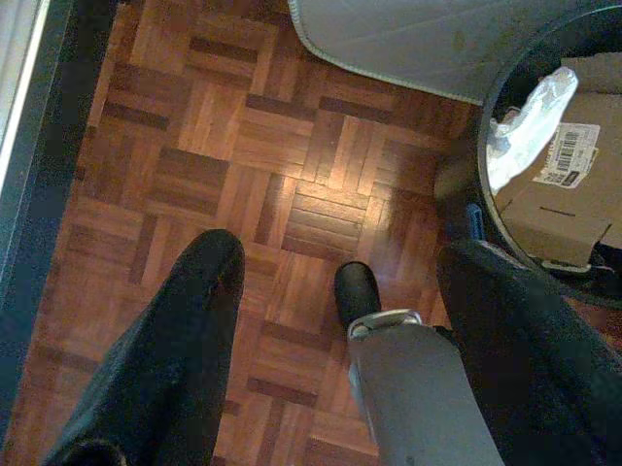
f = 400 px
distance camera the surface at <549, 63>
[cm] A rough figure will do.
around 43 centimeters
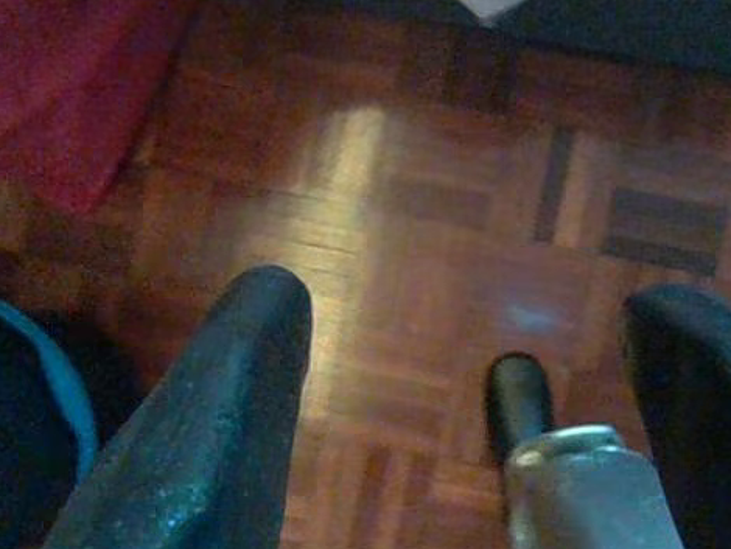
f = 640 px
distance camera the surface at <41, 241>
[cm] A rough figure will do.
around 73 centimeters
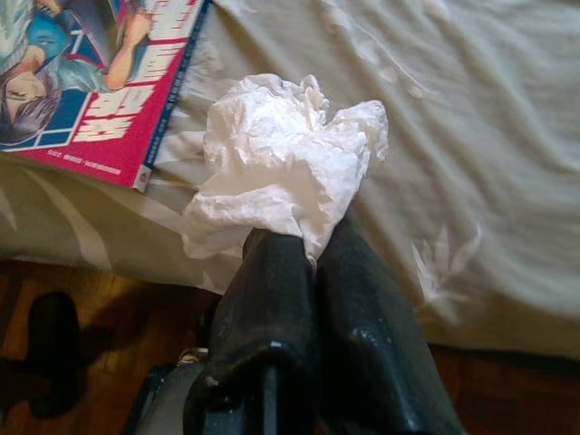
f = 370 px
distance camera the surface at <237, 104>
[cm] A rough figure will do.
around 11 centimeters
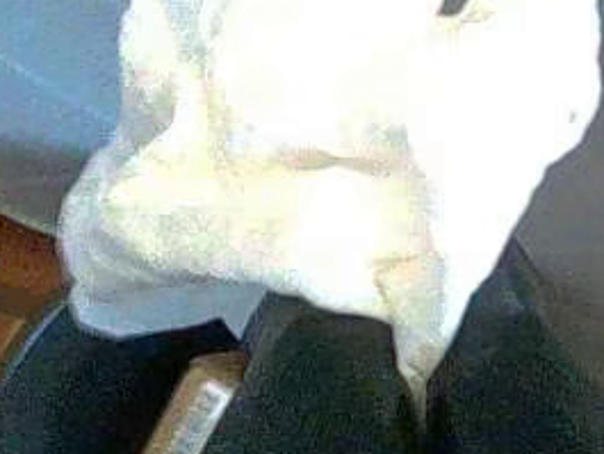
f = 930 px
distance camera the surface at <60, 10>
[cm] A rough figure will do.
around 37 centimeters
